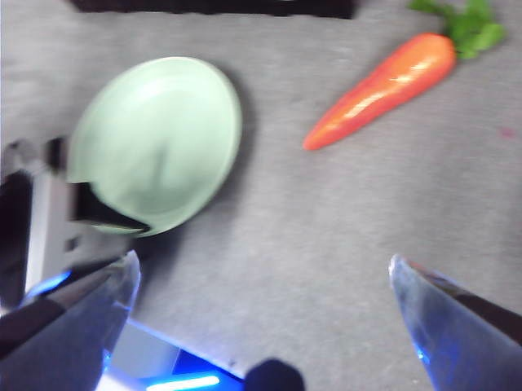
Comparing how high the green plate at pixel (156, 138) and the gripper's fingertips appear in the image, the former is higher.
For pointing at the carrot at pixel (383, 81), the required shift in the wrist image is up.
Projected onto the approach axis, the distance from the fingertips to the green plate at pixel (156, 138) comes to 29.0 cm.
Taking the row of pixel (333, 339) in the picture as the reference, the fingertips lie above it.
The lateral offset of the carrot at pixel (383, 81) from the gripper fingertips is 9.8 cm to the right.
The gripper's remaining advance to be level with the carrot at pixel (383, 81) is 20.6 cm.
